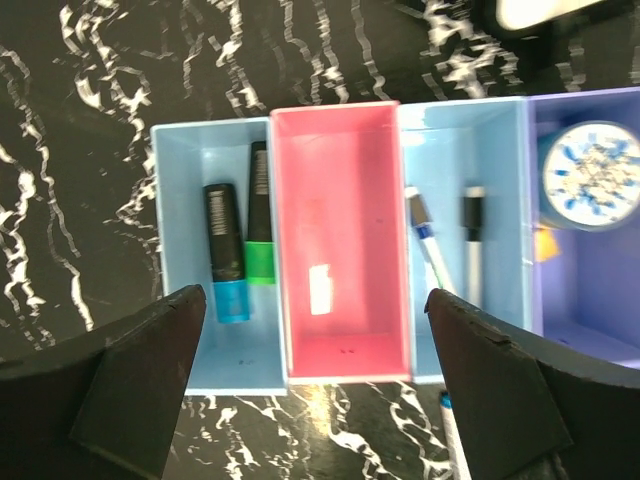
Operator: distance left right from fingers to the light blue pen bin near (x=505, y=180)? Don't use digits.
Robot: Right twelve centimetres.
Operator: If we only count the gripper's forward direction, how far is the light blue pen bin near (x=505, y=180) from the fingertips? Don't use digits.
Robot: Eleven centimetres.
